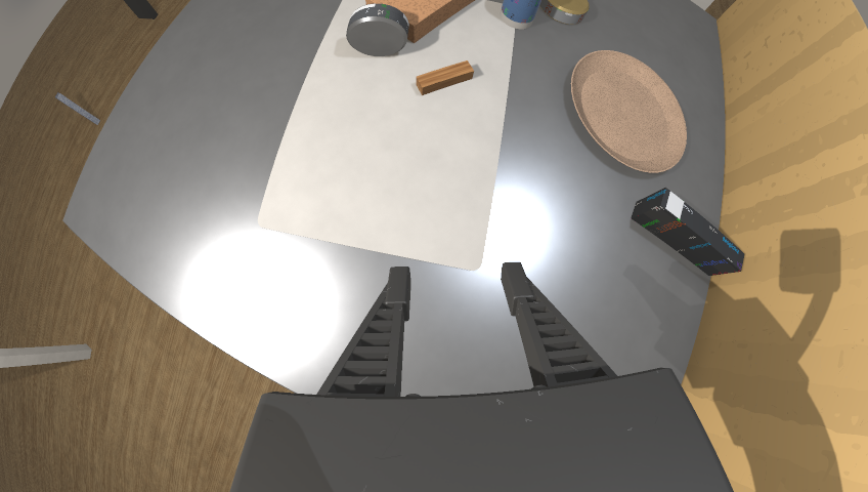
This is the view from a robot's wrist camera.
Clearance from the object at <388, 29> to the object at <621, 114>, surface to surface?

24.0 centimetres

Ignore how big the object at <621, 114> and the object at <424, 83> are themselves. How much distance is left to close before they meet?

14.2 centimetres

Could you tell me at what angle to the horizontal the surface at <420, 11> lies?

0°

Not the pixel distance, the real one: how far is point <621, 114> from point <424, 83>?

30.6 centimetres

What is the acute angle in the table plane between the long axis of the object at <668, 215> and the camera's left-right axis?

29°

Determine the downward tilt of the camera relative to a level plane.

81°

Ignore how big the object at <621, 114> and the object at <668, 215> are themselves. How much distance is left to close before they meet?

3.8 centimetres

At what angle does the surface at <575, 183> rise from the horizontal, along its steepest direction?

0°

